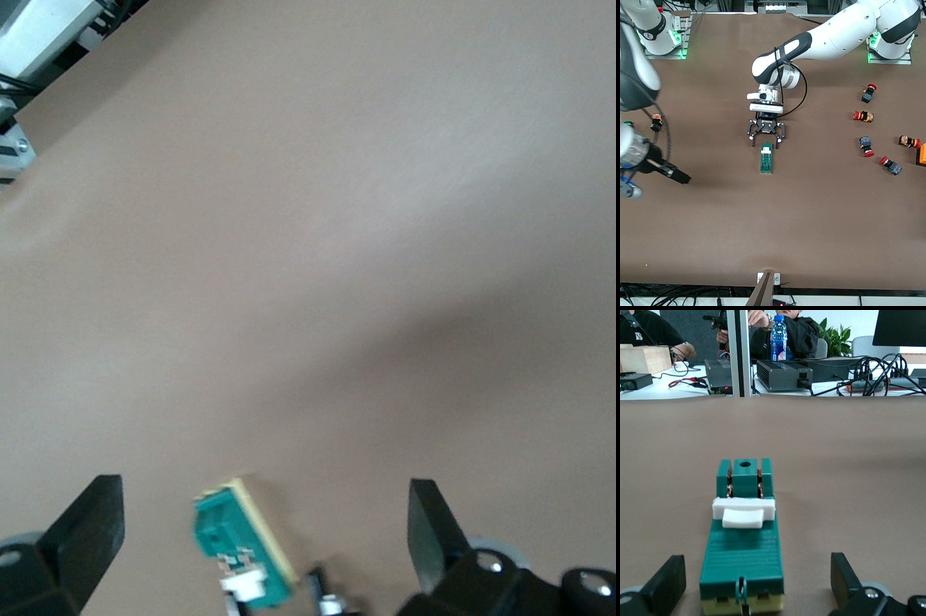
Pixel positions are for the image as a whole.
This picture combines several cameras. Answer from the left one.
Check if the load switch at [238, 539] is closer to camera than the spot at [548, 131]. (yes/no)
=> no
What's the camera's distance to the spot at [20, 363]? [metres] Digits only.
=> 0.516
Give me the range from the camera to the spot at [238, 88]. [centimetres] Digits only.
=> 40.4
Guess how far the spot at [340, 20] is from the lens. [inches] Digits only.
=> 14.8
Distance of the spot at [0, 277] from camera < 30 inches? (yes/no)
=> yes
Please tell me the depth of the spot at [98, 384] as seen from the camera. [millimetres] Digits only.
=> 496
